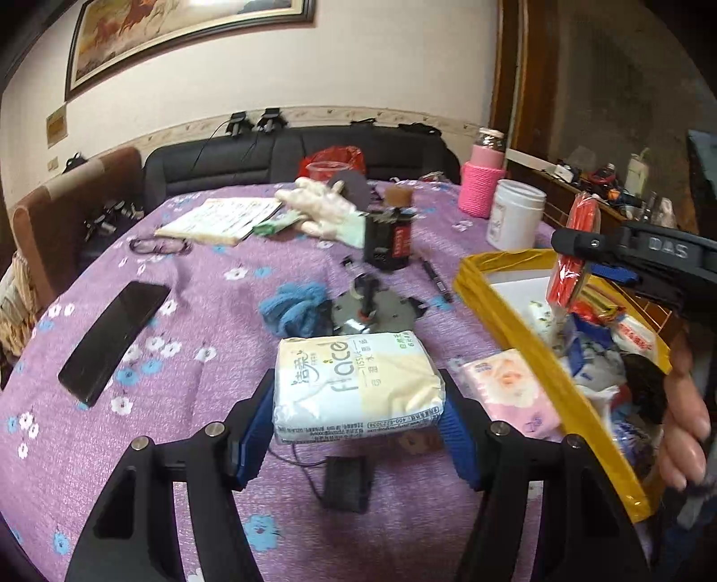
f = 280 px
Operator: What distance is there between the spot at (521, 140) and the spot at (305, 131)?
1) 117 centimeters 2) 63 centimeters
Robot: 1
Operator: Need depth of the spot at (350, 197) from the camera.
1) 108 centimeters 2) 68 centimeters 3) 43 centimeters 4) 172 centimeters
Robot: 3
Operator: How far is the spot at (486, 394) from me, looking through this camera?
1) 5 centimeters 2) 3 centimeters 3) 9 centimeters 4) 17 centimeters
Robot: 4
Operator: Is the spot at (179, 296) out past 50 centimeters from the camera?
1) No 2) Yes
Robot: 1
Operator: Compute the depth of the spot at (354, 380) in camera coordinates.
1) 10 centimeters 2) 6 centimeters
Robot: 1
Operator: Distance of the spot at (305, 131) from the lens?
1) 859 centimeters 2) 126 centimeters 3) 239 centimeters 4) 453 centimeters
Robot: 2
